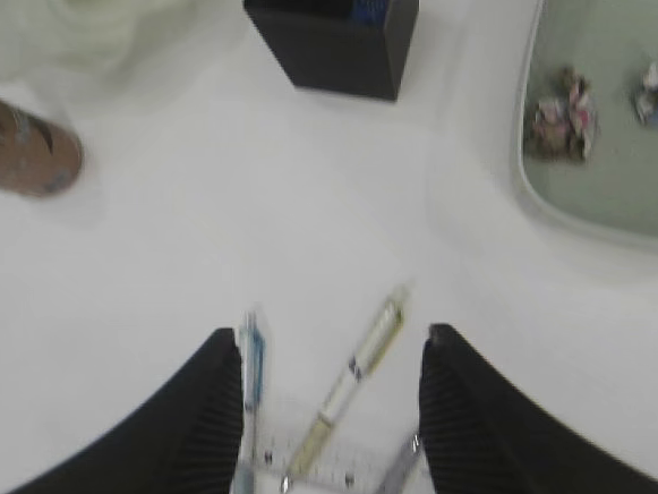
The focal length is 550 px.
How far apart, point to point, are the surface at (16, 493) and the surface at (83, 377)? I need it in meters.
About 0.345 m apart.

Give me the depth of the surface at (423, 263). I need it in meters.
It's about 0.345 m away.

Give me the depth of the surface at (387, 56). I need it in meters.
Approximately 0.285 m.

distance camera the surface at (16, 493)
I need it in meters.
It's roughly 0.066 m from the lens.

If you stretched a string from the surface at (451, 264) straight to the surface at (188, 309), how long would it be? I need it in meters.
It's about 0.173 m.

How much distance separates the camera from the surface at (188, 309)? I need it in meters.
Approximately 0.370 m.

Give the depth of the surface at (83, 377) relative to the camera. I need it in meters.
About 0.380 m.

Estimate depth: the surface at (159, 304). I need it in meters.
It's about 0.375 m away.

